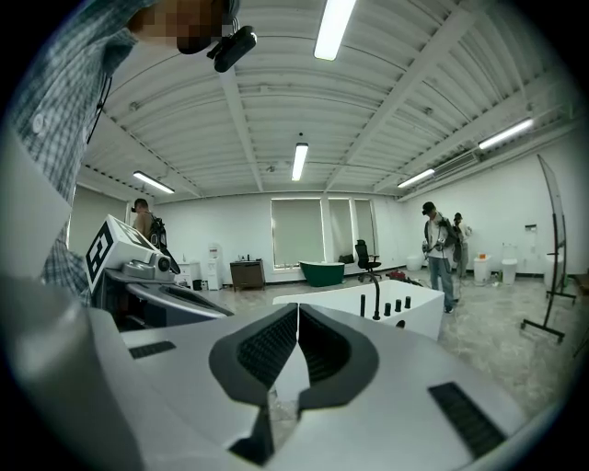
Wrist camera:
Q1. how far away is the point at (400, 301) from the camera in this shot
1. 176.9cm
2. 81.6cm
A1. 2.

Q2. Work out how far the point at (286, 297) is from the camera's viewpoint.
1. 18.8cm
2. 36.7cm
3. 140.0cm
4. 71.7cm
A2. 3.

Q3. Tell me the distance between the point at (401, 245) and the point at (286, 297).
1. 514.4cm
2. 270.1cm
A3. 1.

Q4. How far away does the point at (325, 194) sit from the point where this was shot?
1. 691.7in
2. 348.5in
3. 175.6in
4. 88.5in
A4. 3.

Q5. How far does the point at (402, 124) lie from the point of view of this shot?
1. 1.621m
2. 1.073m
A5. 1.

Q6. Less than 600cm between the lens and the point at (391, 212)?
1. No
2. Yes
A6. 2.

